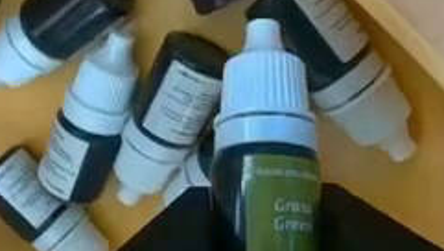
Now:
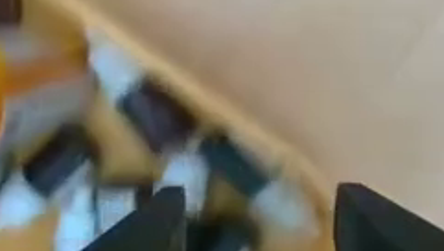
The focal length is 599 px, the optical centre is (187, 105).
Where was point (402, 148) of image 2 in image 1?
out of view
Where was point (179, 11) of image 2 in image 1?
out of view
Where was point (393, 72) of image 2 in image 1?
out of view
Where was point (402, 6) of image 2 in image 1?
out of view
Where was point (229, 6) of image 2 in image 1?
out of view
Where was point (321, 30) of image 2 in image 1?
out of view
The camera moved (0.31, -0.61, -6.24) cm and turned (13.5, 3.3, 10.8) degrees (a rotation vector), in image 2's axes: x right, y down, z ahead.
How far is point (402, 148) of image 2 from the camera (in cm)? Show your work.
Same point in image 1: out of view, so can't triangulate
Estimated depth ≈ 19.8 cm
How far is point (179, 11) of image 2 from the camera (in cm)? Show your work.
Same point in image 1: out of view, so can't triangulate
Estimated depth ≈ 20.3 cm
